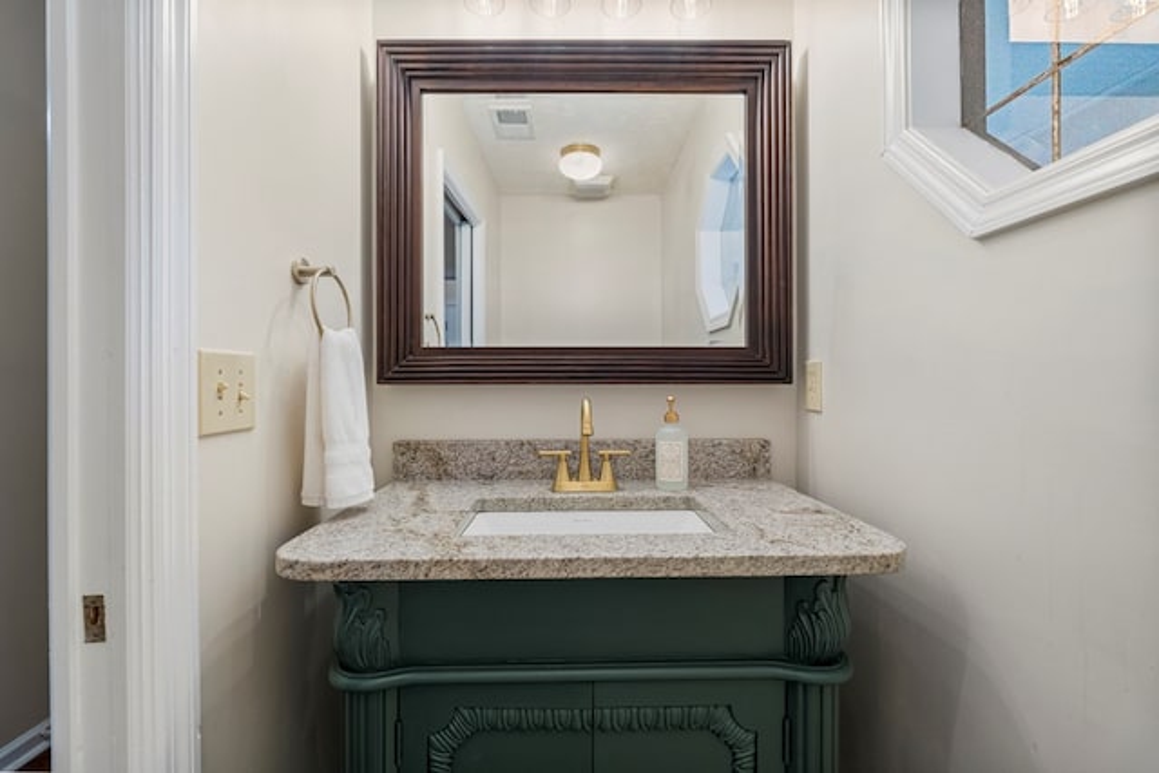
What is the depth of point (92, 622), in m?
0.664
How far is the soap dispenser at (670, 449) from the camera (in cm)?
127.7
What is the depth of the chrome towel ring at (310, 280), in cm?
104.9
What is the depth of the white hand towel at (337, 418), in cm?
101.2
